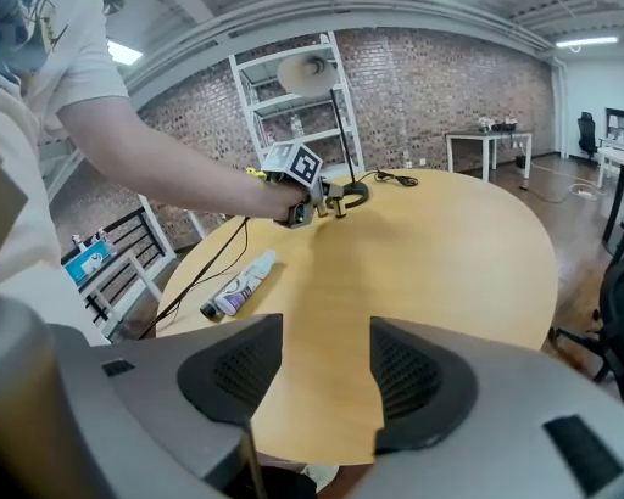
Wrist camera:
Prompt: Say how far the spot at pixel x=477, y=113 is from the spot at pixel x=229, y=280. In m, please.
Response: around 3.80 m

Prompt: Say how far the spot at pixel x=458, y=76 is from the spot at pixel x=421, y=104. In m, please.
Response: around 0.92 m

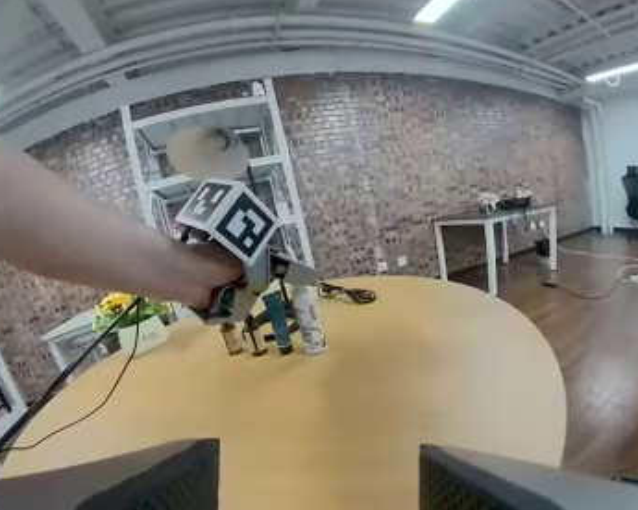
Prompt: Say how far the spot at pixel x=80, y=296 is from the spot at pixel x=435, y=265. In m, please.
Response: around 3.61 m

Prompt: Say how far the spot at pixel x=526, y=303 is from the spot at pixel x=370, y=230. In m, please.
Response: around 1.59 m

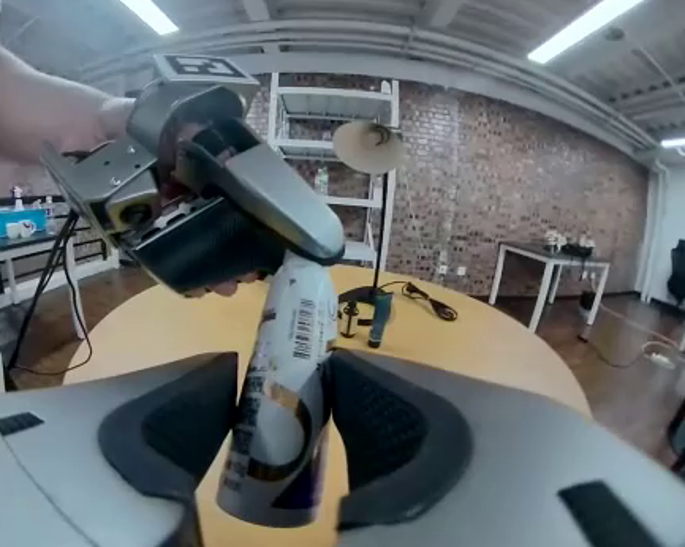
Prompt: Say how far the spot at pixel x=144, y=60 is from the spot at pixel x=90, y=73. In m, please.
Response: around 0.91 m

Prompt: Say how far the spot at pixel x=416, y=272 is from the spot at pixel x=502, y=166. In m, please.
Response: around 1.60 m

